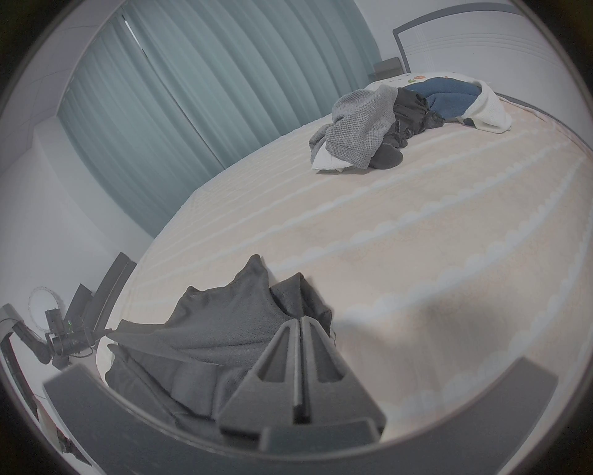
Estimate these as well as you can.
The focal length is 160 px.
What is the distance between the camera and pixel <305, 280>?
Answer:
approx. 16.3 centimeters
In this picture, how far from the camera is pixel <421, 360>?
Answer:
approx. 7.4 centimeters
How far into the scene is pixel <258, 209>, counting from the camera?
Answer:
approx. 32.6 centimeters
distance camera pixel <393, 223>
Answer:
approx. 15.9 centimeters
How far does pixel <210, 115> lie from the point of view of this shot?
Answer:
approx. 105.9 centimeters
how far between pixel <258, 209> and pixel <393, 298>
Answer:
approx. 28.6 centimeters
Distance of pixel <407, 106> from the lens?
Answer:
approx. 22.1 centimeters
